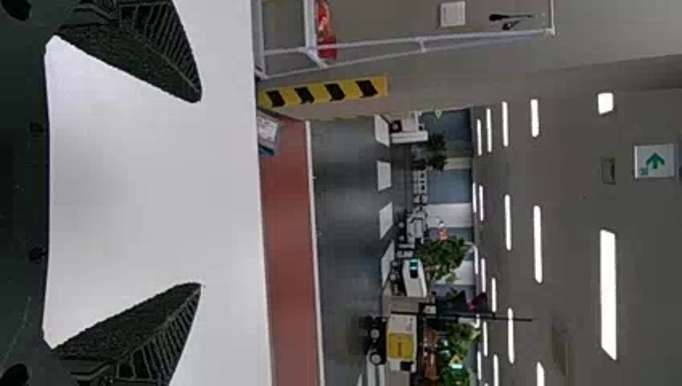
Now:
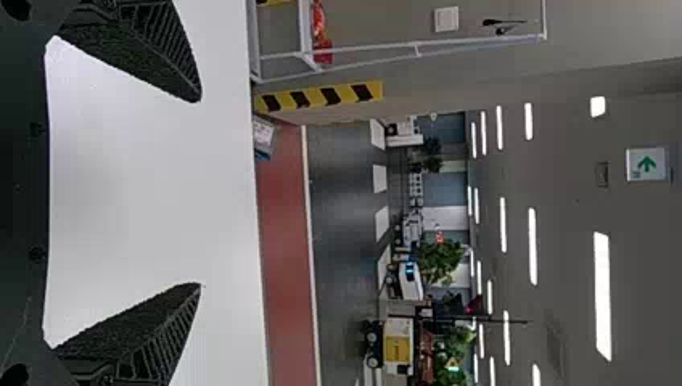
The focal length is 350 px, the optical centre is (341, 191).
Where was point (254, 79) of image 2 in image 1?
[259, 75]
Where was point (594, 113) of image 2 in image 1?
[602, 109]
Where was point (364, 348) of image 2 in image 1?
[367, 344]
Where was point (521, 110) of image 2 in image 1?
[527, 106]
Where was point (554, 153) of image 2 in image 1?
[560, 150]
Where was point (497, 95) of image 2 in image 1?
[504, 91]
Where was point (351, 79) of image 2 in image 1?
[356, 75]
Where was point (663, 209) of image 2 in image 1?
[672, 207]
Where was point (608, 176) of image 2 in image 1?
[615, 172]
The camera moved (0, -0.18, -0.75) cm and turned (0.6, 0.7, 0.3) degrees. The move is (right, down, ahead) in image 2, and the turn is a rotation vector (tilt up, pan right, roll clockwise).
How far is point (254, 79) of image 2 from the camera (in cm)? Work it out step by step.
Same point in image 1: (259, 75)
Lens distortion: small
Corrected for the turn = (259, 75) rotated by (-0.6, -0.7, -0.3) degrees = (254, 79)
Parallax in x = 254 - 254 = 0 px, too small to triangulate
Depth by eye ~ 203.9 cm
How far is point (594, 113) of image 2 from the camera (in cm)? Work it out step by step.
Same point in image 1: (602, 109)
Lens distortion: small
Corrected for the turn = (602, 109) rotated by (-0.6, -0.7, -0.3) degrees = (594, 112)
Parallax in y = 112 - 113 = -1 px, too small to triangulate
Depth by eye ~ 346.8 cm
